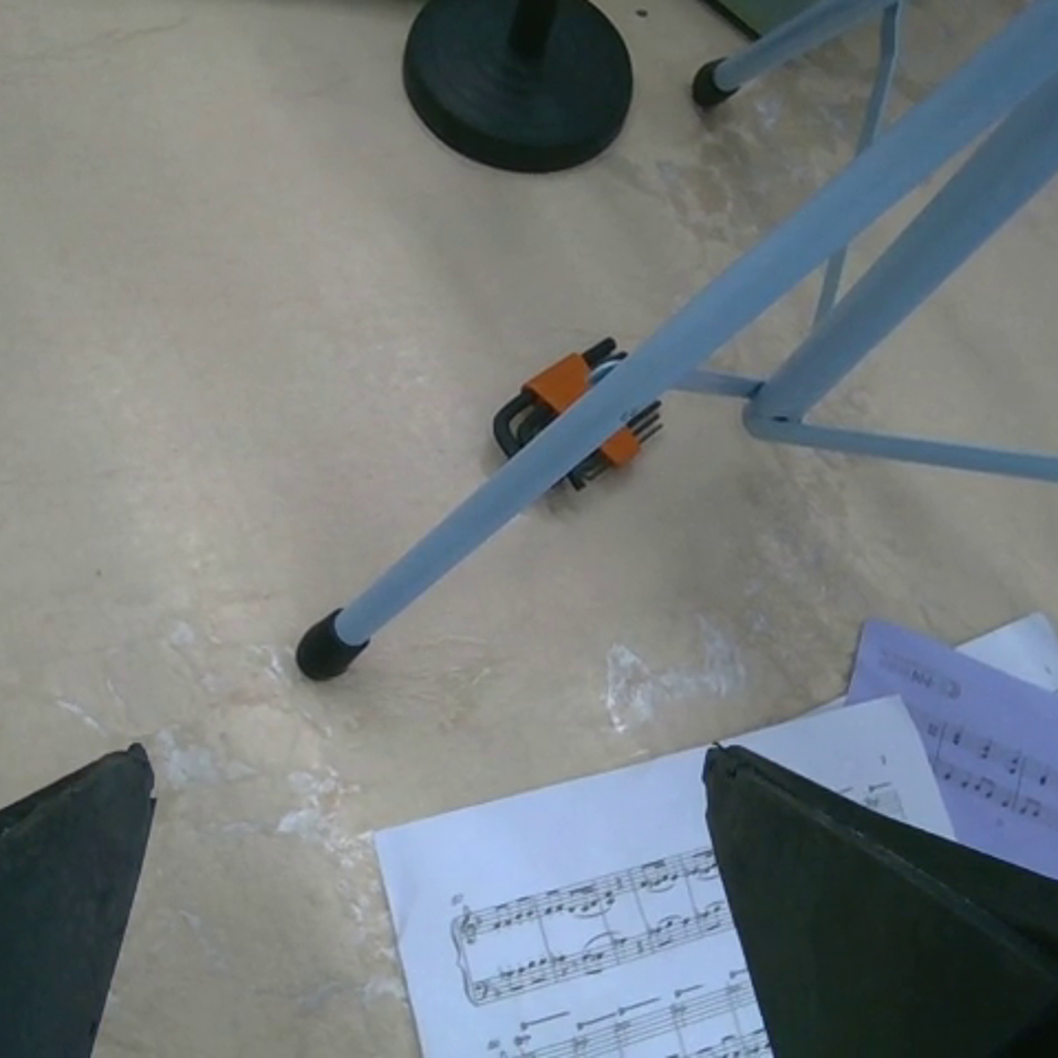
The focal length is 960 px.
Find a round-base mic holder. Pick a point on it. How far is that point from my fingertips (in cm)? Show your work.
Where the fingertips would meet: pixel (427, 777), depth ~ 14.6 cm
Round-base mic holder: pixel (519, 67), depth ~ 43.7 cm
Forward = object depth - fingertip depth = 43.7 - 14.6 = 29.1 cm
Right of the fingertips ~ 3.7 cm
Down from the fingertips ~ -25.3 cm
Straight-line distance = sqrt(forward**2 + right**2 + down**2) = sqrt(29.1**2 + 3.7**2 + (-25.3)**2) = 38.7 cm
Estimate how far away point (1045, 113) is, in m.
0.213
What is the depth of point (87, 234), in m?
0.398
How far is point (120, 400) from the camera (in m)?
0.375
